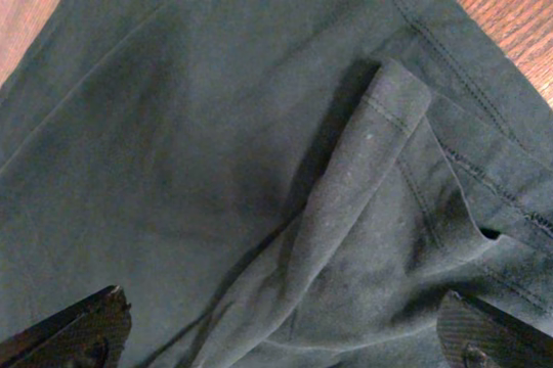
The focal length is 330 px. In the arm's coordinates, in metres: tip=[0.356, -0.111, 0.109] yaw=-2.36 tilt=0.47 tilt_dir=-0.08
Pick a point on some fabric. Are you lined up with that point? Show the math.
Fabric: pixel (292, 164)
Where the gripper would land: (341, 230)
Gap right in the picture ≈ -0.033 m
Gap up in the picture ≈ 0.038 m
Picture right, in the arm's axes = (cos(yaw), sin(yaw)) = (cos(-2.36), sin(-2.36)) = (-0.710, -0.704)
Picture up, in the arm's axes = (-sin(yaw), cos(yaw)) = (0.704, -0.710)
Move = gap right × picture right + gap up × picture up = -0.033 × (-0.710, -0.704) + 0.038 × (0.704, -0.710) = (0.050, -0.004) m
Goal = tip + move = (0.356, -0.111) + (0.050, -0.004) = (0.406, -0.115) m
Distance to move = √(0.050² + (-0.004)²) = 0.050 m
Lined up (within 0.02 m)? 0.050 ≥ 0.02, so no
